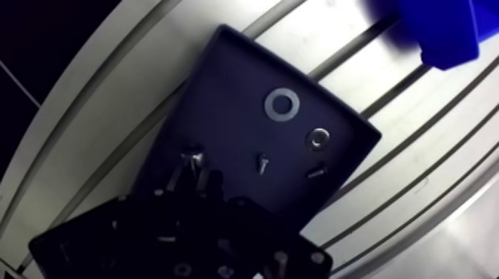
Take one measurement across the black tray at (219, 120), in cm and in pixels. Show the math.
Physical span ≈ 12.5 cm
Edges: (176, 107), (328, 198)
Apparent span = √((328 − 176)² + (198 − 107)²) = 177 px
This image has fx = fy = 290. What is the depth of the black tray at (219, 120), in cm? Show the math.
Depth = focal length × physical span ÷ apparent span = 290 × 12.5 ÷ 177 = 20.5 cm
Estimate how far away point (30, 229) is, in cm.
23.5
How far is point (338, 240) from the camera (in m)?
0.266
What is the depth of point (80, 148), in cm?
19.8
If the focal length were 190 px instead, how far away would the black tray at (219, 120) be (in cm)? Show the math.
Depth = focal length × physical span ÷ apparent span = 190 × 12.5 ÷ 177 = 13.4 cm
